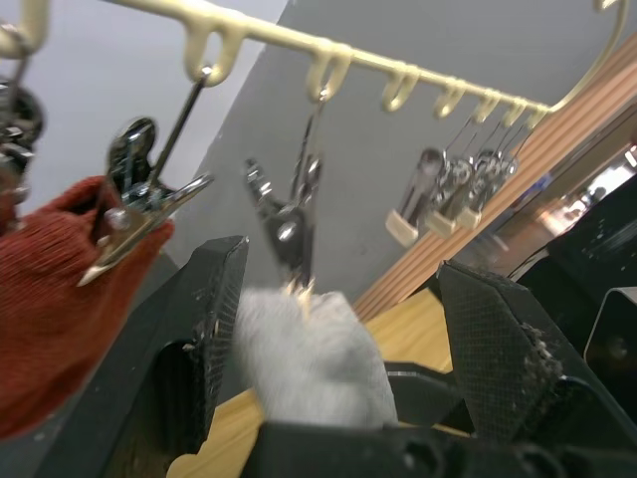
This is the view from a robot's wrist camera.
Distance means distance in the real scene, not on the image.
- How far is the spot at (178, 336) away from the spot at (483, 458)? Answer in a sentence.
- distance from the spot at (178, 336) to the spot at (483, 458) is roughly 0.048 meters
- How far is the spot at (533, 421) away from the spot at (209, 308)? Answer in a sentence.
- distance from the spot at (533, 421) to the spot at (209, 308) is roughly 0.060 meters
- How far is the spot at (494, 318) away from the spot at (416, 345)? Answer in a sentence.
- distance from the spot at (494, 318) to the spot at (416, 345) is roughly 0.405 meters
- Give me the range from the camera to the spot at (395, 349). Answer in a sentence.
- The camera sees the spot at (395, 349) at a depth of 0.432 meters.
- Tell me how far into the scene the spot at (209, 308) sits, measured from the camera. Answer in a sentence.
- From the lens, the spot at (209, 308) is about 0.071 meters away.
